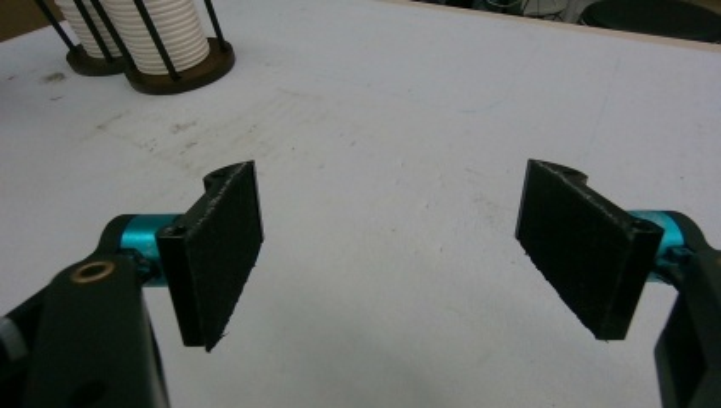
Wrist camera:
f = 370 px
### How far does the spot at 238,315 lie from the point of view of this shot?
Maybe 0.182 metres.

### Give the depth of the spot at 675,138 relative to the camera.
Roughly 0.254 metres from the viewpoint.

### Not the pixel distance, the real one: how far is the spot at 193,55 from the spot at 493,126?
roughly 0.287 metres

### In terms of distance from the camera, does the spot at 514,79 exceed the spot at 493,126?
Yes.

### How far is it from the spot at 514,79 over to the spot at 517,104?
approx 0.043 metres

